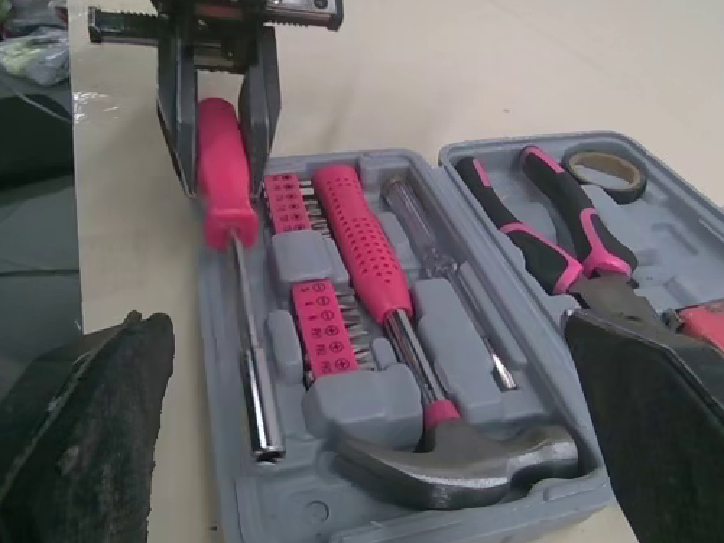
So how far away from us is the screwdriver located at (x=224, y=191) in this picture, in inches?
8.5in
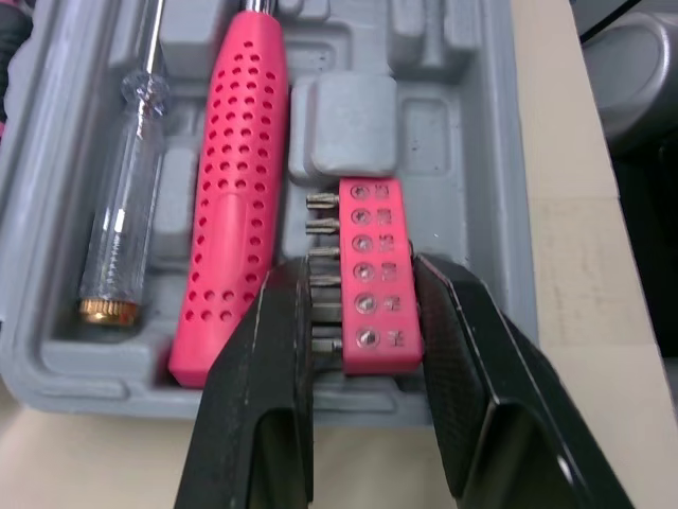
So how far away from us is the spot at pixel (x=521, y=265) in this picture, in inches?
3.7in
